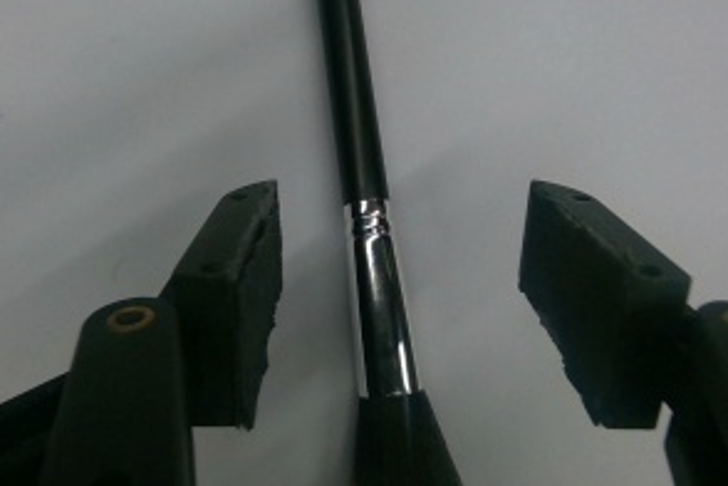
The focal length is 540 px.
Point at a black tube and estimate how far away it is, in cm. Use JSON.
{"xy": [362, 169], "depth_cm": 13.6}
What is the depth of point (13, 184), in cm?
13.9
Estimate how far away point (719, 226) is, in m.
0.15
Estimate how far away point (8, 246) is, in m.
0.14
